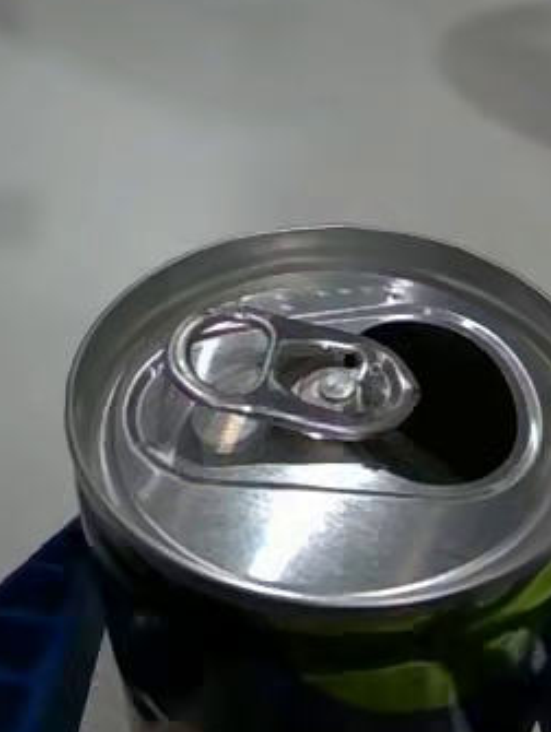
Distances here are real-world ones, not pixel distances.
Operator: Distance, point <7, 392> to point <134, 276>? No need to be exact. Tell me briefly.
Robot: Estimated: 59 mm.
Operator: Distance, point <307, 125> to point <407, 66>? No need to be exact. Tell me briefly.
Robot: Estimated: 83 mm.
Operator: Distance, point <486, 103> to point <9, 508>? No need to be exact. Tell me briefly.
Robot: Estimated: 274 mm.
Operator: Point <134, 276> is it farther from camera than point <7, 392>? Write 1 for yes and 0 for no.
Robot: 1
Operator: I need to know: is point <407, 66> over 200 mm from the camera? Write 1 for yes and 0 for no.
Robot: 1
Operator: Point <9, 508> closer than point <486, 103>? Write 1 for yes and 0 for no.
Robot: 1
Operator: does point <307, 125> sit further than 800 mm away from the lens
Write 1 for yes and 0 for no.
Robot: 0
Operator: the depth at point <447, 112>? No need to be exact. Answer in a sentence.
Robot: Point <447, 112> sits about 363 mm away.
